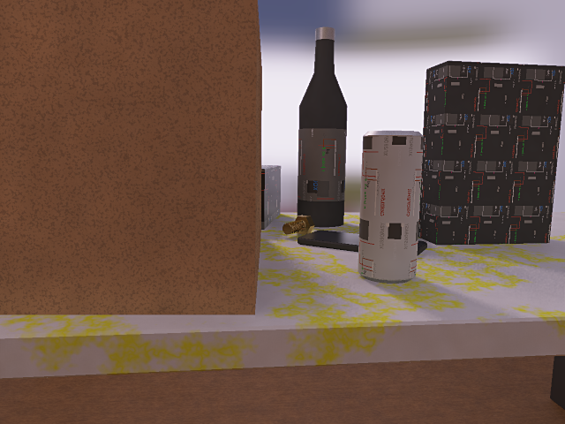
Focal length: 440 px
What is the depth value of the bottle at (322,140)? approximately 26 inches
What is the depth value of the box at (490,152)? approximately 22 inches
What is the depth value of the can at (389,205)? approximately 15 inches
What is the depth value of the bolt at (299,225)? approximately 24 inches
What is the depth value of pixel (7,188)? approximately 12 inches
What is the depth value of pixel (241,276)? approximately 12 inches
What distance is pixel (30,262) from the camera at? approximately 12 inches
